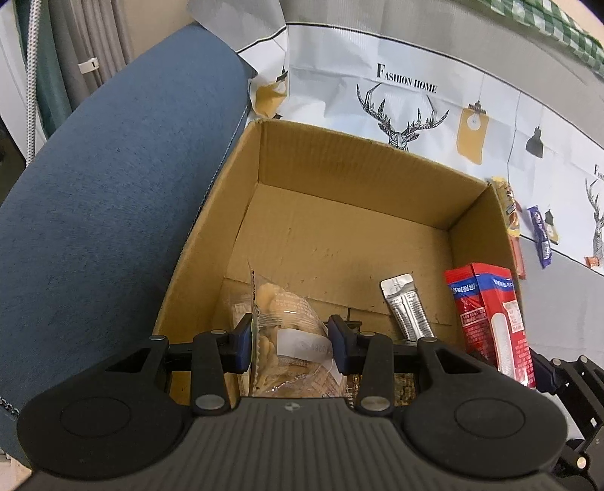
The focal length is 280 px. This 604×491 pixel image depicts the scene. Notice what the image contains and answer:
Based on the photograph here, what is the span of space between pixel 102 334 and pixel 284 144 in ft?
0.798

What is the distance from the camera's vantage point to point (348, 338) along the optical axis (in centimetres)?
10.5

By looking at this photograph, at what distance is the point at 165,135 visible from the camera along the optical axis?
22.9 cm

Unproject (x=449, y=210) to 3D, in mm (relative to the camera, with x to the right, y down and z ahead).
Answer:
(188, -50, 301)

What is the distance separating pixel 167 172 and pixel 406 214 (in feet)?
0.897

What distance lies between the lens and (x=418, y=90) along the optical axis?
16.39 inches

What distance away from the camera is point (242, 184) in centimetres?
27.1

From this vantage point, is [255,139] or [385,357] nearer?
[385,357]

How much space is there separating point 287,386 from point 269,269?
174mm

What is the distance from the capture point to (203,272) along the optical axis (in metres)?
0.211

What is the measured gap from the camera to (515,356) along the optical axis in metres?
0.120

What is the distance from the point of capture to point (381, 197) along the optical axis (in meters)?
0.315

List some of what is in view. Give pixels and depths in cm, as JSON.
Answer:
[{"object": "silver sachet", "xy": [405, 306], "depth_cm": 27.1}, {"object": "blue cushion", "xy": [112, 188], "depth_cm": 18.3}, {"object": "open cardboard box", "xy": [339, 159], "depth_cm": 28.1}]

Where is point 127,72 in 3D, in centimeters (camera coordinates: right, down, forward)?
(-20.8, -22.3, 24.9)

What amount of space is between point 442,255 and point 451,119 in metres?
0.300

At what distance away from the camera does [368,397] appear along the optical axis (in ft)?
0.199

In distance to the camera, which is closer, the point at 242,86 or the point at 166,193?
the point at 166,193

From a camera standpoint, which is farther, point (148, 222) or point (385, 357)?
point (148, 222)
